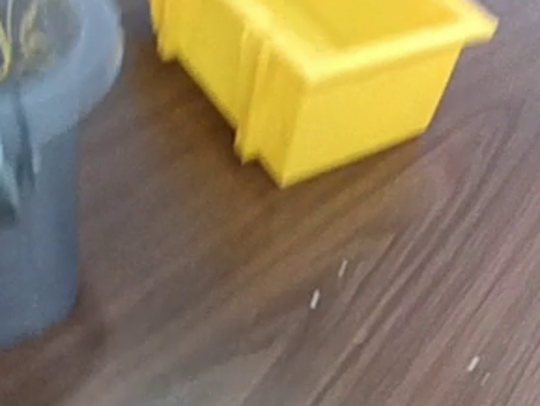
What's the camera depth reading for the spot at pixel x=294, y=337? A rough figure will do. Looks like 26 centimetres.
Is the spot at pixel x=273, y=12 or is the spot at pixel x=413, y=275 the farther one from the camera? I think the spot at pixel x=273, y=12.
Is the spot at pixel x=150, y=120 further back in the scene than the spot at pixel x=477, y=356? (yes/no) yes
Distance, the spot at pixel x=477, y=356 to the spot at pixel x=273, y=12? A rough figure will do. Looks like 26 centimetres.
